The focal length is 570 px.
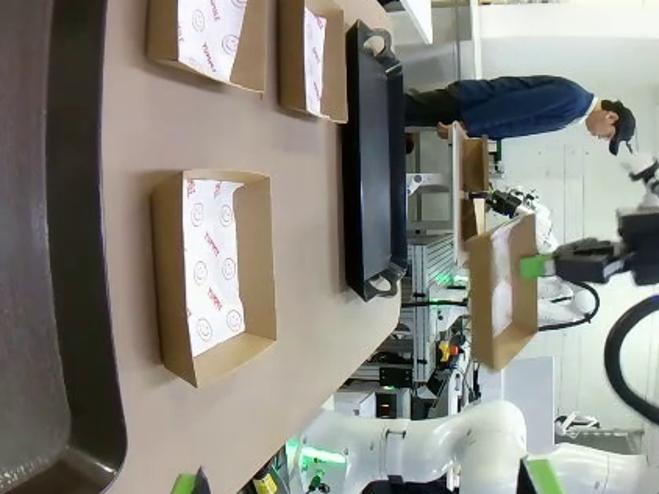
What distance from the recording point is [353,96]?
0.769m

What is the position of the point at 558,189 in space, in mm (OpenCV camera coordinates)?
(1903, -502, 4467)

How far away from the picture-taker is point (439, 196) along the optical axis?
268.1 centimetres

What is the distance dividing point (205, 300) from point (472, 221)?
221.2 centimetres

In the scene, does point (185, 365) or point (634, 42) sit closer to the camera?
point (185, 365)

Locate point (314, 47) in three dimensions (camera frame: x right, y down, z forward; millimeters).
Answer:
(-20, -231, 633)

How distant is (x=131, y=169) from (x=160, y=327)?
10.9 centimetres

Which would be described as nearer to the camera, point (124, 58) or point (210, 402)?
point (124, 58)

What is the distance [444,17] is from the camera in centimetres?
393.6

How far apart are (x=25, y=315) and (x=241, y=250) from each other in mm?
230

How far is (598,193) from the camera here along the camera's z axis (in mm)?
4344

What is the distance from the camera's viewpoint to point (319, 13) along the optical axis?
0.653 metres

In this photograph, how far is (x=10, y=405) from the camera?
0.246 m

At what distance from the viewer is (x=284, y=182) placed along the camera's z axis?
0.609 meters

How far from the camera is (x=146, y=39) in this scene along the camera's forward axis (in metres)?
0.366

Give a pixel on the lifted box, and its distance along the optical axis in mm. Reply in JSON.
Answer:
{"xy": [502, 289], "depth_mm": 541}

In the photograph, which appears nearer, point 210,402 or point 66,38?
point 66,38

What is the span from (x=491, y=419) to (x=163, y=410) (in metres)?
0.699
